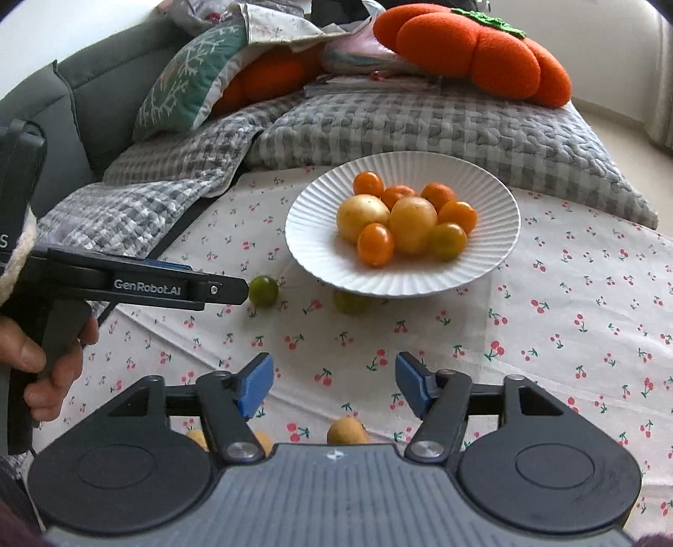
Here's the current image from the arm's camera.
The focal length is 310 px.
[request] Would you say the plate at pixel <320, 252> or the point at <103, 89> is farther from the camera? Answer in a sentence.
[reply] The point at <103, 89> is more distant.
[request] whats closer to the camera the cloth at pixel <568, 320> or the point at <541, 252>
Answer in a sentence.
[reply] The cloth at pixel <568, 320> is closest.
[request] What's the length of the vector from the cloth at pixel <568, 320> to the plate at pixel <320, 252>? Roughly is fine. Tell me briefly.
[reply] Estimated: 22 cm.
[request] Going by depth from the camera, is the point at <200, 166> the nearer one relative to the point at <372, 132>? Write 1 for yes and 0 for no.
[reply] 0
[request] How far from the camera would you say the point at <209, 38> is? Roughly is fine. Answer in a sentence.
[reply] The camera is 44 cm from the point at <209, 38>.
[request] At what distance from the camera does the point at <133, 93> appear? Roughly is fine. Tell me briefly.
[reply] Around 62 cm.
